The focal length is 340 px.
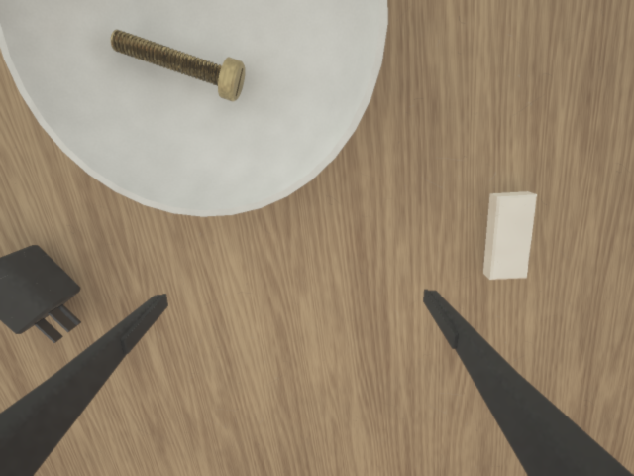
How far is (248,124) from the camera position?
0.605 feet

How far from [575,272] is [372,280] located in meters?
0.121

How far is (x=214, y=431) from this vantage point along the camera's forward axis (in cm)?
25.5

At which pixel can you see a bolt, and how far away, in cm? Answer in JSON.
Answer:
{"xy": [183, 62], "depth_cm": 16.2}

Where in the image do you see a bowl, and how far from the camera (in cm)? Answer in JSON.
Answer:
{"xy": [184, 118], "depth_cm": 18.5}

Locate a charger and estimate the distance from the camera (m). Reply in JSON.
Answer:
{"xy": [36, 293], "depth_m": 0.193}

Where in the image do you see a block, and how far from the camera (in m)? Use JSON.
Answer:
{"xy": [509, 235], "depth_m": 0.191}

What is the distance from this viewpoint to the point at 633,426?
0.240 metres

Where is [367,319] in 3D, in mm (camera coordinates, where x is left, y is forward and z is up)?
(-32, 222, -53)

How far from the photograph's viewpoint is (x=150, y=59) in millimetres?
163

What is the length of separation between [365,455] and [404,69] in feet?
0.858

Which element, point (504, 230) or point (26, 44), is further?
point (504, 230)

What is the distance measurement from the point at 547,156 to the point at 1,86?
11.82 inches

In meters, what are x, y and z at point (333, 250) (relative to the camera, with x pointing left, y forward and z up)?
(-0.010, 0.209, -0.008)

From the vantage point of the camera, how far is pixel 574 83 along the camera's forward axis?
17.7 cm

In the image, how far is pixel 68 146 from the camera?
0.153 meters

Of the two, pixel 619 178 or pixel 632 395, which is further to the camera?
pixel 632 395

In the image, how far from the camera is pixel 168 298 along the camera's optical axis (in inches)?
8.78

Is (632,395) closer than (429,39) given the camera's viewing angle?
No

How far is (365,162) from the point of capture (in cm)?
19.2

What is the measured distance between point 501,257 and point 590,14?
0.126 meters
